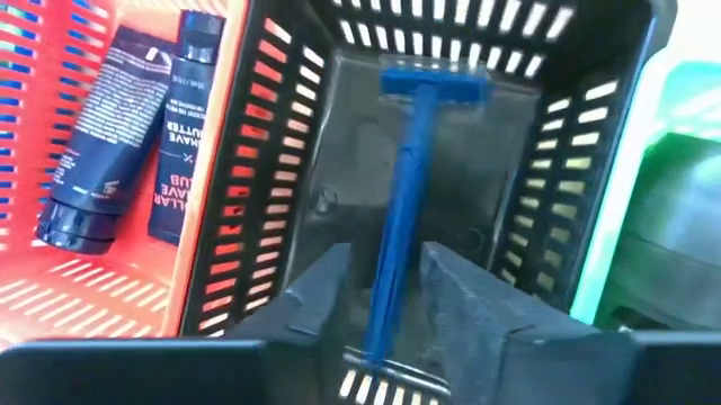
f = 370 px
| camera depth of the spot at (x=577, y=295) | 92 millimetres |
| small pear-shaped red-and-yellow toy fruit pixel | not found |
